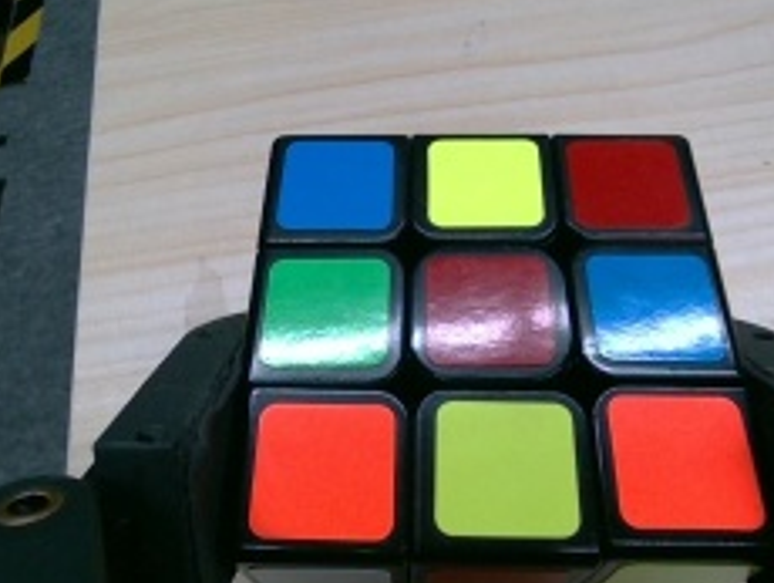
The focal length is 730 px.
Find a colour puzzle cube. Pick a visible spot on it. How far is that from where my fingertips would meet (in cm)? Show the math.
Where the fingertips would meet: at (479, 379), depth ≈ 11.4 cm
Colour puzzle cube: at (503, 473), depth ≈ 6.9 cm
Ahead = object depth − fingertip depth = 6.9 − 11.4 = -4.5 cm
Right of the fingertips ≈ -0.1 cm
Down from the fingertips ≈ 0.6 cm
Total distance = √(ahead² + right² + down²) = √((-4.5)² + (-0.1)² + 0.6²) = 4.5 cm
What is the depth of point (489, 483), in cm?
6.9
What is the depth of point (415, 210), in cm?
8.6
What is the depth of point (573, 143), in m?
0.088
